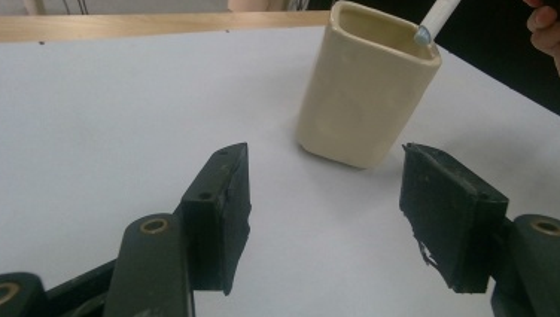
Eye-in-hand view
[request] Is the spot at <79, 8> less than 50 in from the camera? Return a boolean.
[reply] false
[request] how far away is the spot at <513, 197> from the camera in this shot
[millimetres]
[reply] about 312 mm
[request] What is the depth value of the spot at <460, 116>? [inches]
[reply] about 16.4 in
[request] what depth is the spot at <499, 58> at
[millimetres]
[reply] about 610 mm
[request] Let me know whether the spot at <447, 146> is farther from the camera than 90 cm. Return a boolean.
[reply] false
